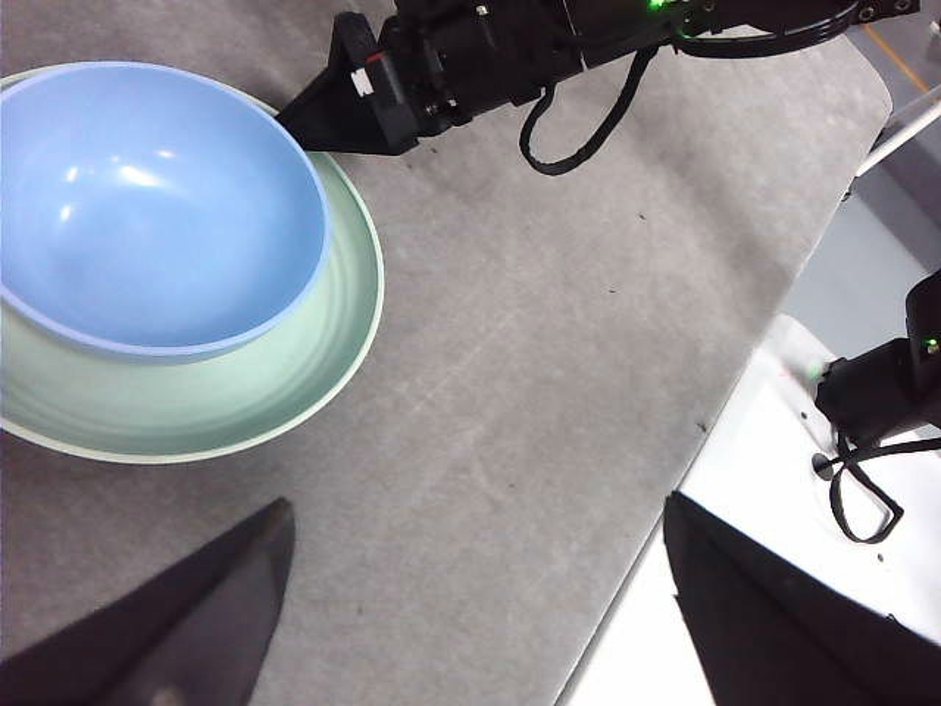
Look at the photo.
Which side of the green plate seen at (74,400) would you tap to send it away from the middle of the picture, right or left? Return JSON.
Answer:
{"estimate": "right"}
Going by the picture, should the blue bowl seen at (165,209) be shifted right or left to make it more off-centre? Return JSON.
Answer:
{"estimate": "left"}
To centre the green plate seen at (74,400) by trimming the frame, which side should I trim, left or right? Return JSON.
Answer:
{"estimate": "right"}
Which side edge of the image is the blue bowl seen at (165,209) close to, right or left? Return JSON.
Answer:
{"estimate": "left"}
